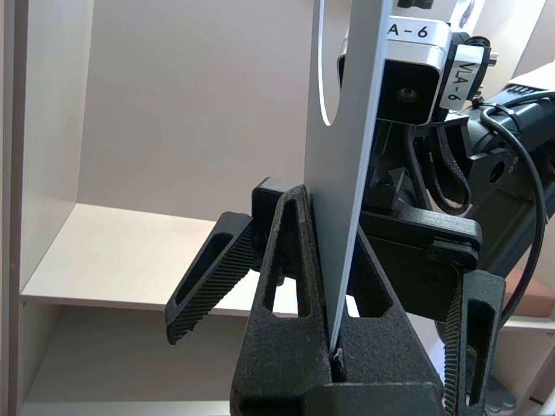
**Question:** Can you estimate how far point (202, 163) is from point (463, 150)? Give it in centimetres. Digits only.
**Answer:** 106.6

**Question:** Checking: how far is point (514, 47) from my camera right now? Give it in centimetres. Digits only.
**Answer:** 138.4

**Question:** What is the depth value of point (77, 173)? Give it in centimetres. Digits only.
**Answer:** 115.9

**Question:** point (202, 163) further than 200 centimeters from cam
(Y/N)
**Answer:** N

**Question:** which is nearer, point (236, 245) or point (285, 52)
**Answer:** point (236, 245)

